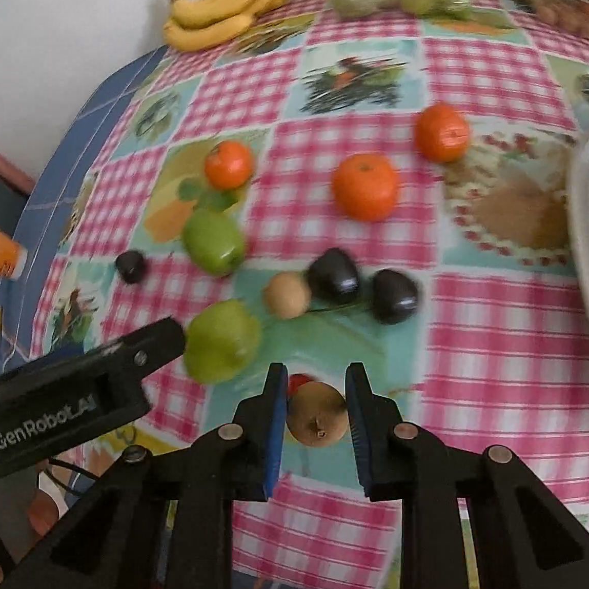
Would the small brown fruit @ (287, 294) be too wide for fingers opened to 0.5 inches?
[A] No [B] Yes
Answer: B
If the small brown fruit @ (287, 294) had to go to where the brown kiwi @ (318, 414) is, what would the move be in the camera's left/right, up/down and forward/back directions?
[A] 0.6 inches to the right; 1.7 inches up; 1.8 inches back [B] 0.6 inches to the right; 1.7 inches down; 1.8 inches back
Answer: B
